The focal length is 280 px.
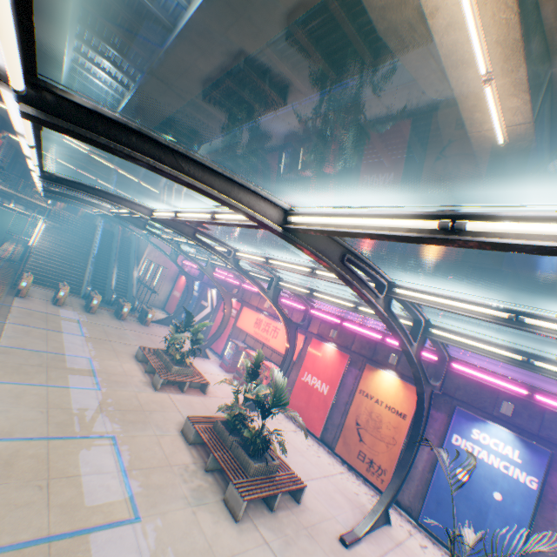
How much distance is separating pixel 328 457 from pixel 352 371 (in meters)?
3.99

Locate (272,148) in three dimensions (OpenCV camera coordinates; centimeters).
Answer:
(-40, -921, 1970)

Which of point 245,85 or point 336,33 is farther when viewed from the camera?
point 245,85

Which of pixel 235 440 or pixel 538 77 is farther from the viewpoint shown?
pixel 235 440

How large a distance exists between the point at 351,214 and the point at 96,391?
38.3 ft

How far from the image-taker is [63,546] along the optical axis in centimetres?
515

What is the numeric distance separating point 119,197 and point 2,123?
126ft

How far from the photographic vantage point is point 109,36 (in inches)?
590

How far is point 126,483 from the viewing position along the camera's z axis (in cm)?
704

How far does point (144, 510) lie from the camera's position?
651cm

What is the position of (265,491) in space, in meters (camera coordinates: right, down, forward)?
(-0.38, 6.05, 7.92)

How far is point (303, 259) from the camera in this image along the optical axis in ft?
161

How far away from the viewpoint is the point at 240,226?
5.38m

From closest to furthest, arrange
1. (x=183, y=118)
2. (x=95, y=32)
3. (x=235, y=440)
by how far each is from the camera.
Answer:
1. (x=235, y=440)
2. (x=95, y=32)
3. (x=183, y=118)

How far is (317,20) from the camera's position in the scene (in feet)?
32.6

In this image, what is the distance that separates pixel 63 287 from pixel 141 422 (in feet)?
45.2

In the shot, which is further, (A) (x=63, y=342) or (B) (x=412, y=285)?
(B) (x=412, y=285)

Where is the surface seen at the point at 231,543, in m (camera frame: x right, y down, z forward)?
(-1.12, 6.24, 6.55)

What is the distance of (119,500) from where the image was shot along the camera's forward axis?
649 centimetres

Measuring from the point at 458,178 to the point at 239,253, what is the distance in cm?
948

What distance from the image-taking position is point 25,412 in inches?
317

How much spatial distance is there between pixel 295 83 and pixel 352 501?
17.4 meters

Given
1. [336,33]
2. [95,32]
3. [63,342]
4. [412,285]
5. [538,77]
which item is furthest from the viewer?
[412,285]
